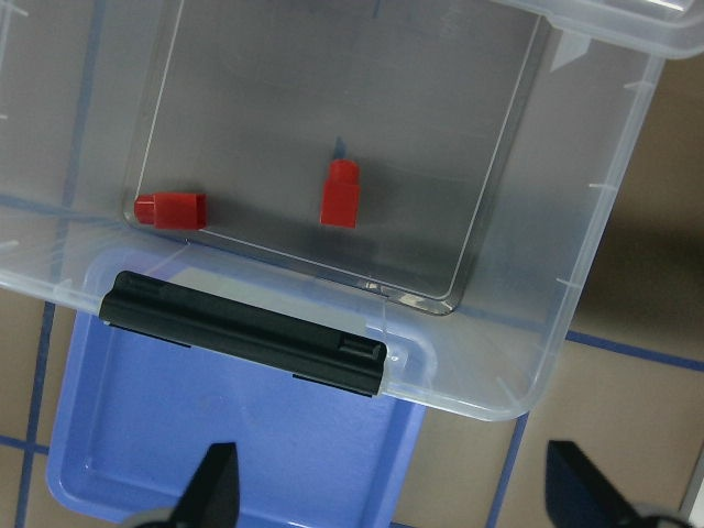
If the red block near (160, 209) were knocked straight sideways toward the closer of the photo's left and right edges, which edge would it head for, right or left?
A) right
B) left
B
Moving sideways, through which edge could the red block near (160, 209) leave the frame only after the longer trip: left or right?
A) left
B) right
B
